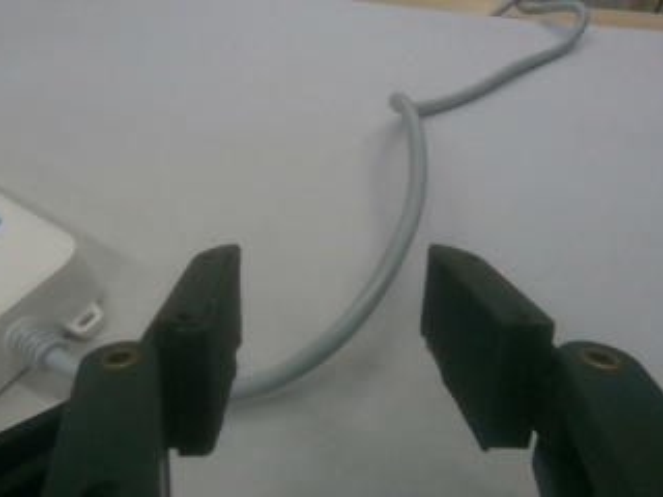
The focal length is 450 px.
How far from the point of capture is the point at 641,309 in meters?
0.177

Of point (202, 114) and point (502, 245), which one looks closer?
point (502, 245)

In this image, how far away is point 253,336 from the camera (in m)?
0.167

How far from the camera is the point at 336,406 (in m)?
0.149

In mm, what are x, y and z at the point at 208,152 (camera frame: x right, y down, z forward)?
(-68, -53, 244)

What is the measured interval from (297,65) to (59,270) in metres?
0.222

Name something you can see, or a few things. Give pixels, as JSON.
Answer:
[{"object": "cord", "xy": [394, 257]}]

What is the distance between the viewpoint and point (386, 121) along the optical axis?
0.262 meters

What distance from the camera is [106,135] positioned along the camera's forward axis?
258 mm

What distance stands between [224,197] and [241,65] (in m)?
0.142

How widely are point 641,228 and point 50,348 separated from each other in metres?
0.238

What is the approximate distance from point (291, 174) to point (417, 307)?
0.097m

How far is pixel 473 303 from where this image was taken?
0.081 metres

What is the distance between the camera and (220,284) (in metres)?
0.082

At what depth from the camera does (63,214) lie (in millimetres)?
213

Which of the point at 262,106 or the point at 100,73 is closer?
the point at 262,106

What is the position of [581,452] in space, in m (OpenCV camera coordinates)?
(0.031, 0.025, 0.059)

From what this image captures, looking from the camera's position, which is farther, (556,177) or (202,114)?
(202,114)
